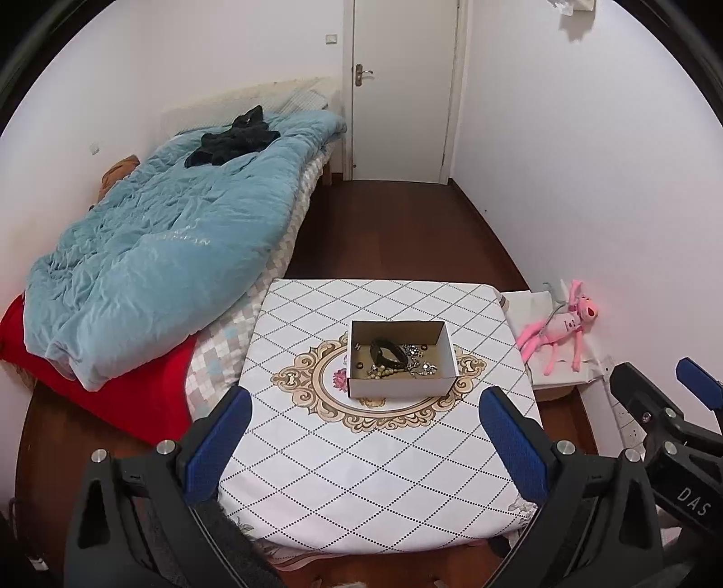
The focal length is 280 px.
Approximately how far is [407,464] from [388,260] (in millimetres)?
1187

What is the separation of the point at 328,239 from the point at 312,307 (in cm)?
104.6

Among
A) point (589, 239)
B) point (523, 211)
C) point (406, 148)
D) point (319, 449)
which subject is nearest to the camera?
point (319, 449)

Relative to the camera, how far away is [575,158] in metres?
0.724

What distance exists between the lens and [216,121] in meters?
1.550

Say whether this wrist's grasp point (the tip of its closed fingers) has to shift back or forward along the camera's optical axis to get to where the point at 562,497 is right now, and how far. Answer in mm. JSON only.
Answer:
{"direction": "back", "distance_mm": 87}

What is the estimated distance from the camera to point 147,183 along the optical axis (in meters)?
1.062

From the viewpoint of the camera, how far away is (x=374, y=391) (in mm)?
439

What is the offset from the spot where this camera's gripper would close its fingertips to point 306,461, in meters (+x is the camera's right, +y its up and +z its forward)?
(-0.089, -0.205, 0.246)

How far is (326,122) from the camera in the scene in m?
1.385

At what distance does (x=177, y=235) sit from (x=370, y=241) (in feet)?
3.861

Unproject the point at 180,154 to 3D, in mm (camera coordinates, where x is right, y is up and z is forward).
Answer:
(-1180, 986, 1294)

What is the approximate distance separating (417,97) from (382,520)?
7.818 feet

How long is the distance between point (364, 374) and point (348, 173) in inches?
82.69

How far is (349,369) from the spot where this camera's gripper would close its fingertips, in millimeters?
296

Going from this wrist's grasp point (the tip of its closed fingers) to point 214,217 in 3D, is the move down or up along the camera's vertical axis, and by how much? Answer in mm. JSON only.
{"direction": "up", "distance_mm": 244}

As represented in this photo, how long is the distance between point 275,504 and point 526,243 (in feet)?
4.713

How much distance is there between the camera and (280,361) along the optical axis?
50.3cm

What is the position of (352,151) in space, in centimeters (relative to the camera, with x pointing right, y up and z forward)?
(-9.0, 127.4, 202.3)

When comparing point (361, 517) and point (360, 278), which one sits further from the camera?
point (360, 278)

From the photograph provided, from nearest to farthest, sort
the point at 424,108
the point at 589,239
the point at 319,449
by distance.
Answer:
the point at 319,449 → the point at 589,239 → the point at 424,108

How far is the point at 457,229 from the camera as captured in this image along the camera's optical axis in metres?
1.715

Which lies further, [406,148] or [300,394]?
[406,148]

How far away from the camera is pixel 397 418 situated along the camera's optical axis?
43.5 centimetres

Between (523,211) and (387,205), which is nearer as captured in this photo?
(523,211)

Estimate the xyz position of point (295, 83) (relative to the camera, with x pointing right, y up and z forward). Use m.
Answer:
(-0.492, 1.616, 1.483)

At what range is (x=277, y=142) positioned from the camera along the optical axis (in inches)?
43.78
